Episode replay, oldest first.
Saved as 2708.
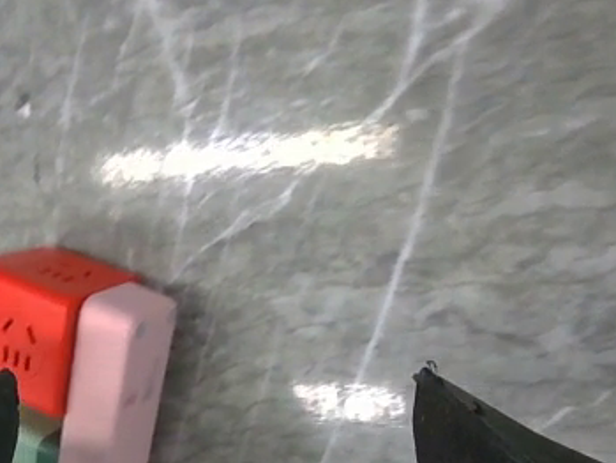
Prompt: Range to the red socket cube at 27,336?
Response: approx. 0.294 meters

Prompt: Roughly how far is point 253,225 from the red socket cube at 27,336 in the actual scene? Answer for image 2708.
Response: approx. 0.114 meters

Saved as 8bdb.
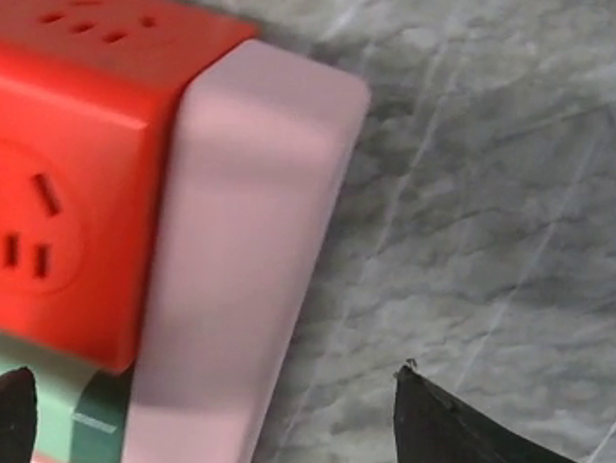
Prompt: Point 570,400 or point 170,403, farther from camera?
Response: point 570,400

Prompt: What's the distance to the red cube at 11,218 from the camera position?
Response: approx. 0.120 meters

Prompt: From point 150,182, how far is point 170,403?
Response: approx. 0.054 meters

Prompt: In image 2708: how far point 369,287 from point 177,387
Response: approx. 0.113 meters

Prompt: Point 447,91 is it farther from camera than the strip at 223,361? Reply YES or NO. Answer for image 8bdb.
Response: YES

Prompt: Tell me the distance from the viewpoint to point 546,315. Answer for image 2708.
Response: approx. 0.286 meters

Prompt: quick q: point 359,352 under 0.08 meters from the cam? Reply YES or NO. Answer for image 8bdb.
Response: NO

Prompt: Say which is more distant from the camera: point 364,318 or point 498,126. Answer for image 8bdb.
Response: point 364,318

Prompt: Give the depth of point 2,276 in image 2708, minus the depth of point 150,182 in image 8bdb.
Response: 0.183 meters

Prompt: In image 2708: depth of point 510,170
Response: approx. 0.287 meters

